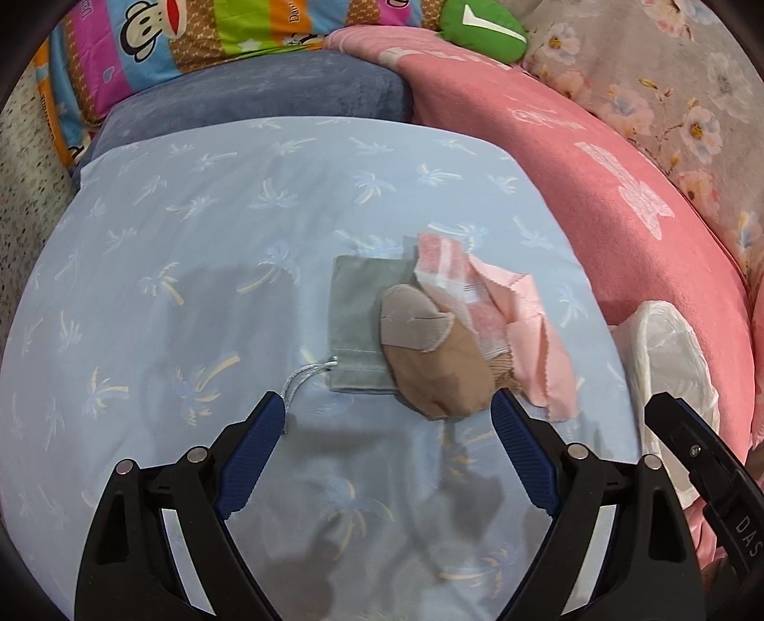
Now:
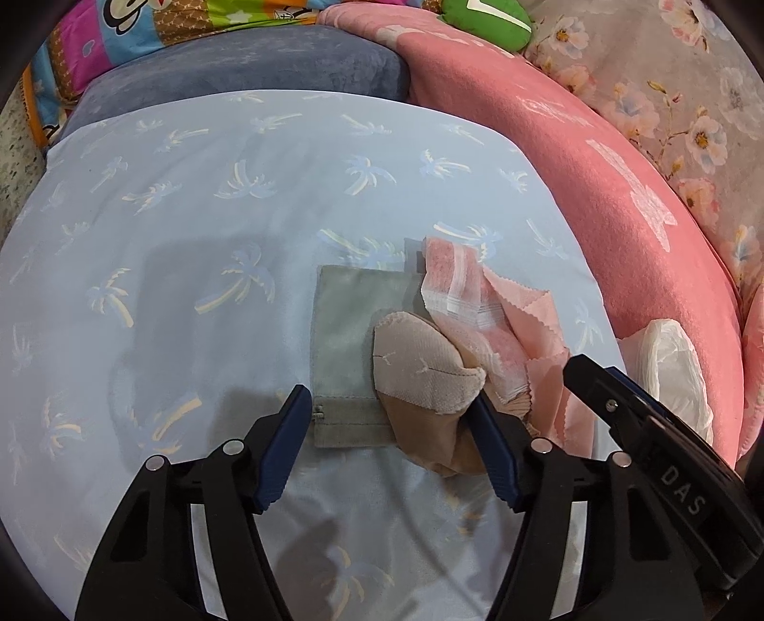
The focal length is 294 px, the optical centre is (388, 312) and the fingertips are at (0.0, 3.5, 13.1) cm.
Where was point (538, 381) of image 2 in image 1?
[517, 343]
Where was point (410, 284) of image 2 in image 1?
[406, 267]
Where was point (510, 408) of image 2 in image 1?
[492, 364]
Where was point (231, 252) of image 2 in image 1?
[264, 249]
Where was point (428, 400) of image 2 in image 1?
[416, 342]
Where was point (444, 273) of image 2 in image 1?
[433, 258]
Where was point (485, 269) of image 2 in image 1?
[471, 257]
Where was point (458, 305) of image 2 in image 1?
[446, 282]
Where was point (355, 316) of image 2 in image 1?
[364, 292]
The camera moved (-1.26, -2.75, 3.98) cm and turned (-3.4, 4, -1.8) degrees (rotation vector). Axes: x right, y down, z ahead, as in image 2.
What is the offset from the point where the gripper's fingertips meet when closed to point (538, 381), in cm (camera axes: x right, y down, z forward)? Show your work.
In image 1: (517, 343)
Lens distortion: too large to triangulate
Estimated depth: about 14.6 cm
Right of the camera: about 8.4 cm
Down from the camera: about 3.9 cm
Offset = (right, down, depth) - fingertips = (8.4, 3.9, 14.6) - (0.0, 3.5, 13.1) = (8.4, 0.4, 1.5) cm
If I closed now, would that point be between the fingertips? no
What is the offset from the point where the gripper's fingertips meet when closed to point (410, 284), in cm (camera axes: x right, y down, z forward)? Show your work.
In image 1: (406, 267)
Lens distortion: small
With the camera's turn undone = (406, 267) rotated by (3.4, -4, 1.8) degrees = (387, 249)
Disparity in y = 249 - 284 = -35 px
Pixels from centre = 249 - 312 = -63 px
Depth = (focal length * move down - pixels from centre * move ahead) / disparity = (294 * (-2.75) - (-63) * 3.98) / (-35) = (-808.5 - (-250.74)) / (-35) = -557.76 / (-35) = 15.9 cm
Right of the camera = (x - centre x) * depth / focal length = (410 - 388) * 15.9 / 294 = 1.2 cm
Down from the camera = (y - centre y) * depth / focal length = (284 - 312) * 15.9 / 294 = -1.5 cm
Offset = (right, down, depth) - fingertips = (1.2, -1.5, 15.9) - (0.0, 3.5, 13.1) = (1.2, -5.0, 2.8) cm
If I closed now, would that point be between the fingertips? no
